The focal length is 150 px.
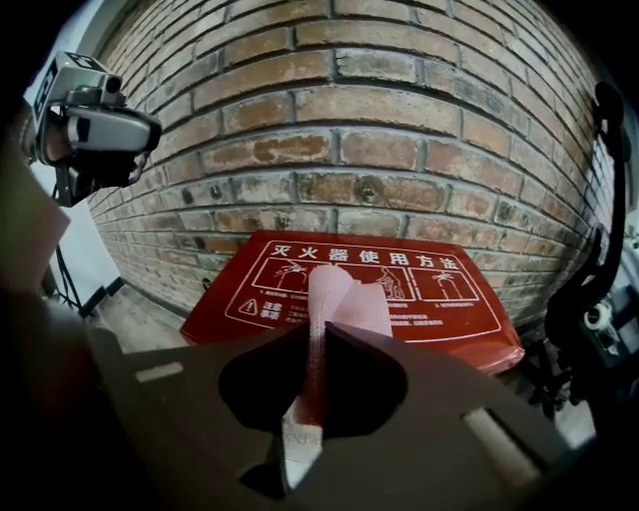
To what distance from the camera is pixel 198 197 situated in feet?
0.823

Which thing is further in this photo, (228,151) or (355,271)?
(228,151)

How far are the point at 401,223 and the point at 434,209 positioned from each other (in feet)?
0.200

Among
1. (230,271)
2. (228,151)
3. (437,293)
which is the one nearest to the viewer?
(437,293)

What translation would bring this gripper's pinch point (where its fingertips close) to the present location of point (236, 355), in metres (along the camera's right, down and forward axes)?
(-0.027, -0.011, -0.058)

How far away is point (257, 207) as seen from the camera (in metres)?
0.250

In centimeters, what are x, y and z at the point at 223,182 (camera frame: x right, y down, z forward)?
(-17.3, -12.3, 22.9)

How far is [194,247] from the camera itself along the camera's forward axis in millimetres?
330

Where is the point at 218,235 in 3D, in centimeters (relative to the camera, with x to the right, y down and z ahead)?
(-22.6, -3.5, 29.7)

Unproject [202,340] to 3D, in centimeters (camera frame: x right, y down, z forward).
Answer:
(-10.8, 8.2, 10.5)

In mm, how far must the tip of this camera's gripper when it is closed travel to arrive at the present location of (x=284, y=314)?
34

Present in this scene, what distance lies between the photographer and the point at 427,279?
152 mm

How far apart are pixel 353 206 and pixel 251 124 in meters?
0.204

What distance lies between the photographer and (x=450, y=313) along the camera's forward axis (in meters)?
0.116

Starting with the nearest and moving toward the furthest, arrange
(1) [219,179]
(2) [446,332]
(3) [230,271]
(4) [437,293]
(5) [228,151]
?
(2) [446,332] → (4) [437,293] → (3) [230,271] → (5) [228,151] → (1) [219,179]

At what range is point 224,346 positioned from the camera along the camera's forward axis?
0.178 feet

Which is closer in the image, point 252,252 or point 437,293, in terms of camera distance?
point 437,293

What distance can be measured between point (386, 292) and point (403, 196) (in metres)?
0.154

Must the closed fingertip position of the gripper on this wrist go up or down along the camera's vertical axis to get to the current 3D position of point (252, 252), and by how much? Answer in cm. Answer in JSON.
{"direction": "up", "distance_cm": 5.1}

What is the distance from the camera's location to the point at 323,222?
0.250 metres

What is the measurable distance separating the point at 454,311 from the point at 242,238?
0.356m

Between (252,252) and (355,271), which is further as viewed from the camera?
(252,252)

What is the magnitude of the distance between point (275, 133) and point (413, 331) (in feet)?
0.955

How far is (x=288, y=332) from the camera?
0.081 meters

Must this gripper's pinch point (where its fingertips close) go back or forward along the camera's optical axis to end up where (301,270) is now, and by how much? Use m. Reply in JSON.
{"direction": "forward", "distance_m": 0.066}

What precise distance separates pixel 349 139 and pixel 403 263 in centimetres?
18.1

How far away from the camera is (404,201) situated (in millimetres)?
210
